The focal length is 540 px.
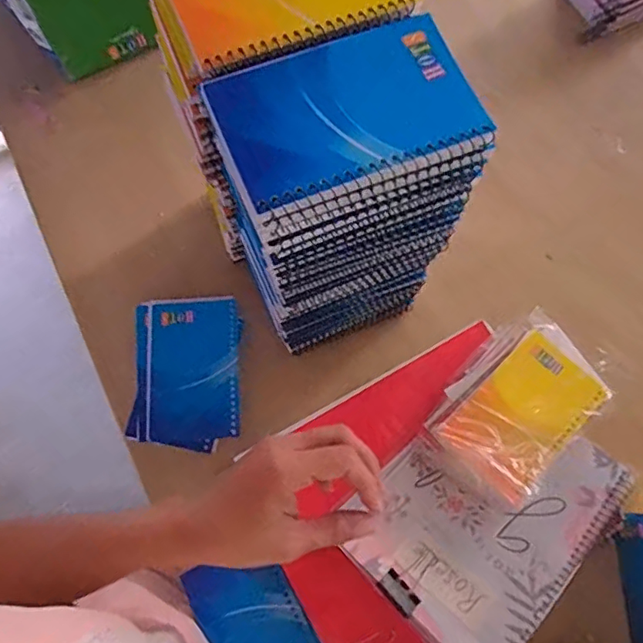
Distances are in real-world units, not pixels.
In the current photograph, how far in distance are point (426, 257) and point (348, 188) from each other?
0.519ft

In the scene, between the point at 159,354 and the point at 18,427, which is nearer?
the point at 159,354

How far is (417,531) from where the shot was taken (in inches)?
17.62

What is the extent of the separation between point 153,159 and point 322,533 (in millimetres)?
420

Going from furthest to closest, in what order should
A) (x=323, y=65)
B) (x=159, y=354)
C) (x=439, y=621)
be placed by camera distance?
(x=159, y=354) > (x=439, y=621) > (x=323, y=65)

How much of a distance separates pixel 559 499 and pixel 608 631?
4.77 inches

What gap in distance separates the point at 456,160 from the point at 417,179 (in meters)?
0.022

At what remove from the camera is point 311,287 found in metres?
0.374

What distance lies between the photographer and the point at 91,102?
1.961ft

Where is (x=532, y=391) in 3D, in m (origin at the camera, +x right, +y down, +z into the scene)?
(0.174, 0.058, 0.446)

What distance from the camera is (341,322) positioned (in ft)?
1.590

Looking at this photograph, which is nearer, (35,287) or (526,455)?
(526,455)

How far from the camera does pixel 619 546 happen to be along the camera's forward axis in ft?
1.532

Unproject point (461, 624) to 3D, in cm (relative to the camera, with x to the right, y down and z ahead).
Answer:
(10.8, 23.4, 41.7)

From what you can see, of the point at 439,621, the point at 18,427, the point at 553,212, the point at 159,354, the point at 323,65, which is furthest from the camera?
the point at 18,427

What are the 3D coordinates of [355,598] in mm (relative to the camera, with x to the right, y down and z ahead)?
(28, 232, 453)

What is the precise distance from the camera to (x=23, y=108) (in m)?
0.594

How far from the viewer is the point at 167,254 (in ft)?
1.839

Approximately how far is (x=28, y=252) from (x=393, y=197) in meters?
1.339

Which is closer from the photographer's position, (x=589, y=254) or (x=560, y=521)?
(x=560, y=521)

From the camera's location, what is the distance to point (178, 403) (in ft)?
1.610

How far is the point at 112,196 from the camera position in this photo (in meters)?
0.565

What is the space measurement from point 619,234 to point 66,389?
1.294m
